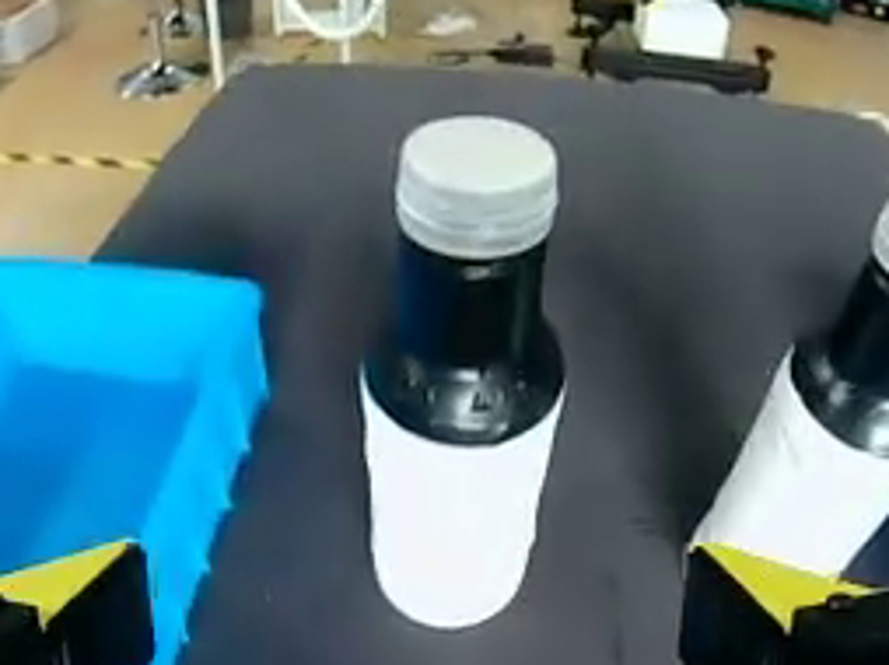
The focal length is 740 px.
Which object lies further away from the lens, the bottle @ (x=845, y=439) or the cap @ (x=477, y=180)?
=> the bottle
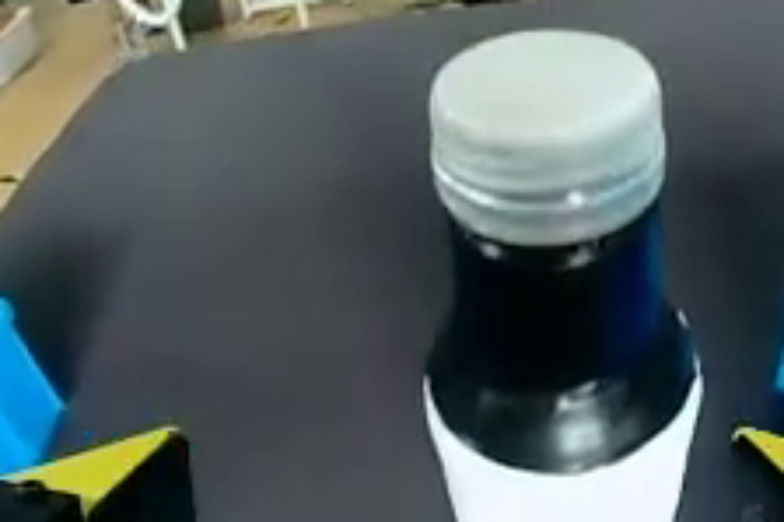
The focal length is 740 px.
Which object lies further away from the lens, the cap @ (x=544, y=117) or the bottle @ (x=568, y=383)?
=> the bottle
